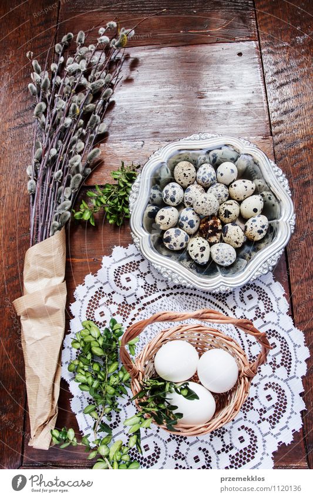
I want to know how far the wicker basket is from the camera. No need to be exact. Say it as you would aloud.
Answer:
twenty-eight inches
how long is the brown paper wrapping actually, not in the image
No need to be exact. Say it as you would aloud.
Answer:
ten inches
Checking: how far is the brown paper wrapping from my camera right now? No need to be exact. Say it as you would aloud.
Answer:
twenty-nine inches
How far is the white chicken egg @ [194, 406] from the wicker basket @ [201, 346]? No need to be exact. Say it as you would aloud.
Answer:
three inches
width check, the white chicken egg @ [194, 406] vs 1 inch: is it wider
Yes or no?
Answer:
yes
